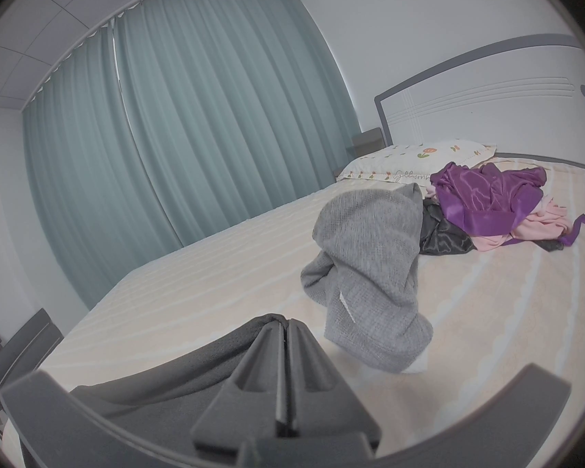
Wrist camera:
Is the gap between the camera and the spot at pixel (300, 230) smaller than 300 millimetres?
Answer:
No.
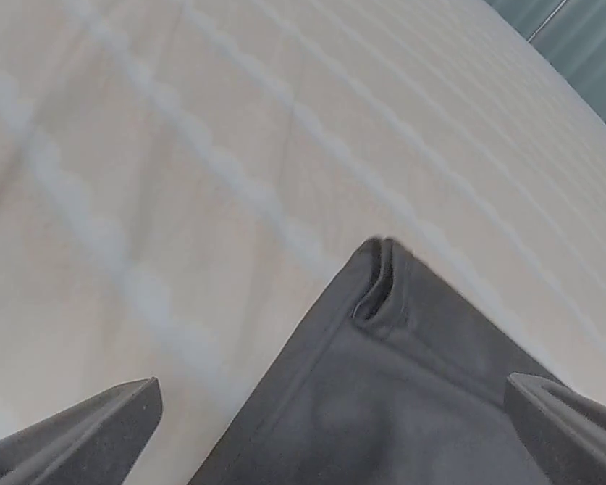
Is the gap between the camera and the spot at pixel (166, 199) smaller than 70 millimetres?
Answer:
No.
